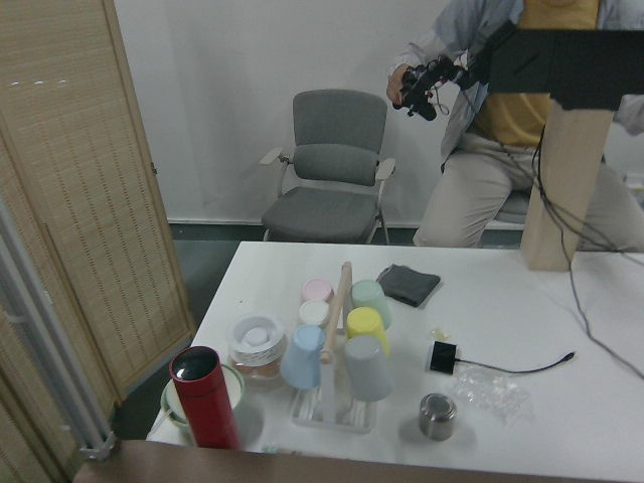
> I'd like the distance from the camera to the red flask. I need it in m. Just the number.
0.649
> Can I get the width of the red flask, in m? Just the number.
0.062
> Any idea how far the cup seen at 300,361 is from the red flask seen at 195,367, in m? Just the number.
0.151
